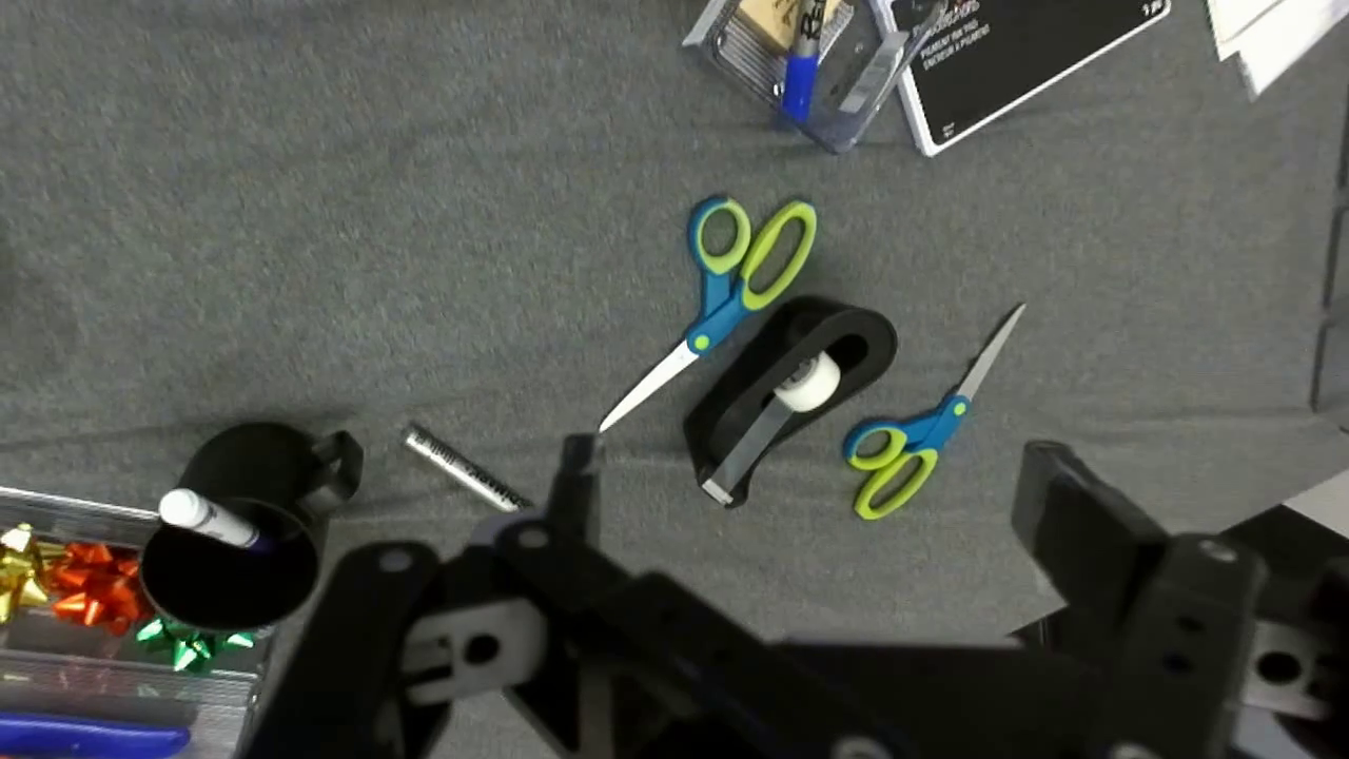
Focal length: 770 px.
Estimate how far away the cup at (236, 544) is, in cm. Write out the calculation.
Real span ≈ 12.0 cm
Edge pixels: (201, 629), (288, 425)
Apparent span = √((288 - 201)² + (629 - 425)²) = 222 px
Depth = focal length × real span / apparent span = 770 × 12.0 / 222 = 41.6 cm
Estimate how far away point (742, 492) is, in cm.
50.9
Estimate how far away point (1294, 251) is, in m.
0.660
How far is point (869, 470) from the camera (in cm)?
62.1
